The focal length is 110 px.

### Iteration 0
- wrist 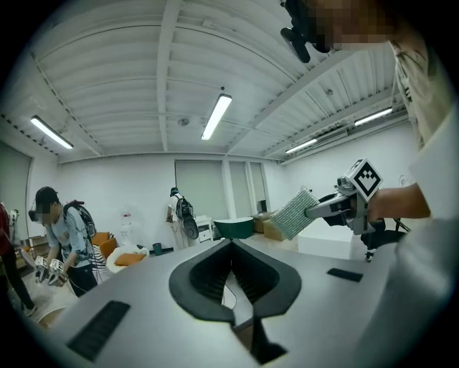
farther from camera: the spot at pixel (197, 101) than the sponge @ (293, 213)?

yes

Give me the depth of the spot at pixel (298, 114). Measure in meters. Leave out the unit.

2.04

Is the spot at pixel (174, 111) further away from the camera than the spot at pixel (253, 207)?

no


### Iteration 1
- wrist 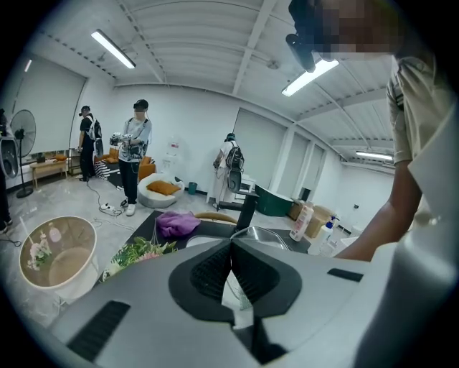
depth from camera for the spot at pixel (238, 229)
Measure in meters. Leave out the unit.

0.47

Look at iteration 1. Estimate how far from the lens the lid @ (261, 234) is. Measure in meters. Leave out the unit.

0.46

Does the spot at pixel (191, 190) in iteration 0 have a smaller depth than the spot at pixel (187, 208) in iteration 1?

no

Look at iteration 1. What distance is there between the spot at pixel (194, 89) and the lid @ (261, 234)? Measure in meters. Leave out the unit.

3.42

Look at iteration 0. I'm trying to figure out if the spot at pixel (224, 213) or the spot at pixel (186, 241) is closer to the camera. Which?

spot at pixel (186, 241)

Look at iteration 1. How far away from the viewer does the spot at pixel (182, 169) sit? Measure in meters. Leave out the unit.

2.67

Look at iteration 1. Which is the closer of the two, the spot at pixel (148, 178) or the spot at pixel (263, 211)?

spot at pixel (148, 178)

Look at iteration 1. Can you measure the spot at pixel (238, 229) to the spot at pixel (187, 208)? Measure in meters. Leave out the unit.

1.77

